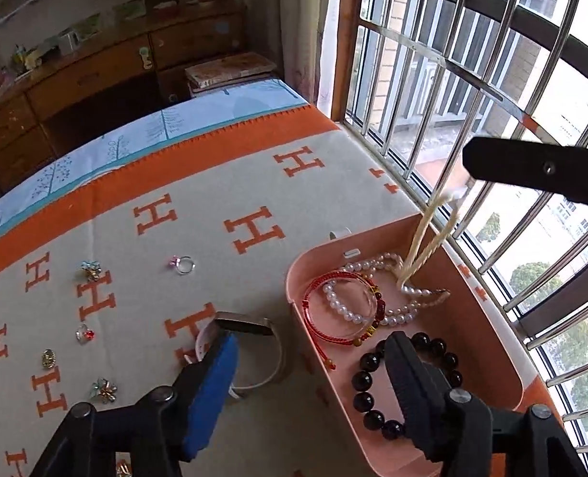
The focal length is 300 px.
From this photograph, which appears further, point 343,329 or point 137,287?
point 137,287

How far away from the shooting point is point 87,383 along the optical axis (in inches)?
7.41

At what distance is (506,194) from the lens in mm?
538

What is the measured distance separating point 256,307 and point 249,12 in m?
1.06

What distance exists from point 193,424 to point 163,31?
110.5cm

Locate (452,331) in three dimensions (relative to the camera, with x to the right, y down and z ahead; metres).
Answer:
(0.134, 0.076, 0.215)

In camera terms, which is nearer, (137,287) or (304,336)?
(304,336)

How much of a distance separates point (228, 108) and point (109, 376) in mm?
398

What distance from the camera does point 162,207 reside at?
30.3 cm

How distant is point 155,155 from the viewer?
0.36 metres

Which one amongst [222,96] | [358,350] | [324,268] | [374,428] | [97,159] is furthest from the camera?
[222,96]

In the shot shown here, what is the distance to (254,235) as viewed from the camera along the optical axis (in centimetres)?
27.9

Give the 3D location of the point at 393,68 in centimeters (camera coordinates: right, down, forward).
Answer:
(28.6, -51.6, 74.1)

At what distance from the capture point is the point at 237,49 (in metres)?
0.92

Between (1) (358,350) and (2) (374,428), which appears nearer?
(2) (374,428)

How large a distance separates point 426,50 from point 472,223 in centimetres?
45.3

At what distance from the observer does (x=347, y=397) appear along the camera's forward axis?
7.39 inches

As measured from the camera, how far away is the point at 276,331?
0.671 feet

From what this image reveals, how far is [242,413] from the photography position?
18.6 centimetres

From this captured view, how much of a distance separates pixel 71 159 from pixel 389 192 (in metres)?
0.49

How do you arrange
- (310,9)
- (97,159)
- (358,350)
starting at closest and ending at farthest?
(358,350), (97,159), (310,9)

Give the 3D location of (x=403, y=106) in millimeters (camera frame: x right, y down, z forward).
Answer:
(304, -382, 739)

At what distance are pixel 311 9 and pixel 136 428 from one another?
73.9cm
